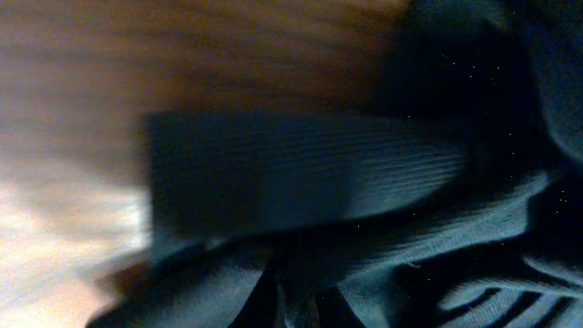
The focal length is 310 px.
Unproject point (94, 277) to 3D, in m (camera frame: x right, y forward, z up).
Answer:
(-0.058, 0.089, -0.033)

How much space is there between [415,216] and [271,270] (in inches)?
2.07

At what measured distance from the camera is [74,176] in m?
0.068

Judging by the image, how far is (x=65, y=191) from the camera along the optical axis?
0.230ft

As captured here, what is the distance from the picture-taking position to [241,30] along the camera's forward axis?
0.201 ft

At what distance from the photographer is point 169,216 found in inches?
3.19

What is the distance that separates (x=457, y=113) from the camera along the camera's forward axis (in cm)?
9.5

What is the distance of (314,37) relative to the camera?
0.221 ft

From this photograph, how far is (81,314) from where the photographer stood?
97 mm

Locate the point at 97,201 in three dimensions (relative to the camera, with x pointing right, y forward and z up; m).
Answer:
(-0.047, 0.074, -0.009)

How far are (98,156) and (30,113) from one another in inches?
0.55

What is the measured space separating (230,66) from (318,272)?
0.058 metres

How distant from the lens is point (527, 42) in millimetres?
88

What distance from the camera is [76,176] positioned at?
0.225ft

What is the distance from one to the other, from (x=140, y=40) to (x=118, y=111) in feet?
0.050

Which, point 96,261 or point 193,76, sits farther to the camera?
point 96,261

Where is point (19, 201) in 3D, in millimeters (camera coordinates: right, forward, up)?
(-61, 68, -8)

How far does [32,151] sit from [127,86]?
25 mm

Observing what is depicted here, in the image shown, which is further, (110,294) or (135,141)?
(110,294)

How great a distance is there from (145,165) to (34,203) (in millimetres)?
27
